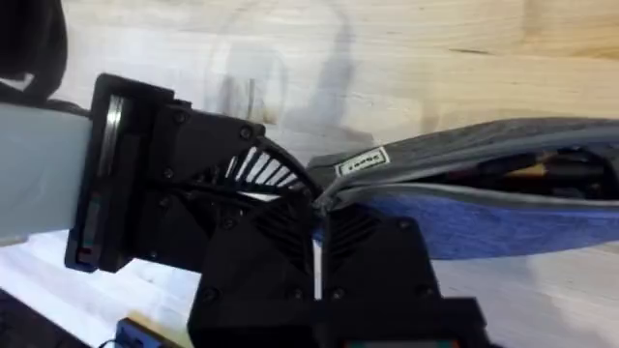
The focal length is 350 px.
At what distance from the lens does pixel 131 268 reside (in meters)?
0.47

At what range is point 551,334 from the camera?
272 millimetres

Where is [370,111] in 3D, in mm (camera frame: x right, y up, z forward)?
(54, 54, 333)

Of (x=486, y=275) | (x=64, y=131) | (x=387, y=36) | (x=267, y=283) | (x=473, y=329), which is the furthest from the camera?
(x=387, y=36)

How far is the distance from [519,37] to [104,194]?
312 mm

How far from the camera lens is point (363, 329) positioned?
0.320ft

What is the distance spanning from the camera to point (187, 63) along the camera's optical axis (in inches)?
16.97

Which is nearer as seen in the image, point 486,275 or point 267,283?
point 267,283

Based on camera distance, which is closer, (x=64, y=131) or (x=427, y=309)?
(x=427, y=309)

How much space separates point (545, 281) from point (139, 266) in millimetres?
450

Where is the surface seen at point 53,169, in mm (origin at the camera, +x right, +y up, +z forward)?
(-119, 0, 161)

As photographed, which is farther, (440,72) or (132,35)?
(132,35)

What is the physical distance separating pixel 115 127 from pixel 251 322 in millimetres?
123

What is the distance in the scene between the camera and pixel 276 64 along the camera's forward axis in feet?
1.24

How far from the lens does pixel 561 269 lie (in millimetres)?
269

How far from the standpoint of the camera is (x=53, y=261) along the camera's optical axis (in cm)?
54.2

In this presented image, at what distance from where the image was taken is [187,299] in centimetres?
42.9

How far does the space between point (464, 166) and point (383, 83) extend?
0.514 ft

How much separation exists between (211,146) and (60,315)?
53.5cm

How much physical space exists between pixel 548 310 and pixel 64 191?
0.33 m

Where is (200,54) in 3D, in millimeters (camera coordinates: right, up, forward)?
(-135, 136, 421)

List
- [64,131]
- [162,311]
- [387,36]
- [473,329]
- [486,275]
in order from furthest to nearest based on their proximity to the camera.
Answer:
[162,311] → [387,36] → [486,275] → [64,131] → [473,329]

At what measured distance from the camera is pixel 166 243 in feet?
0.62
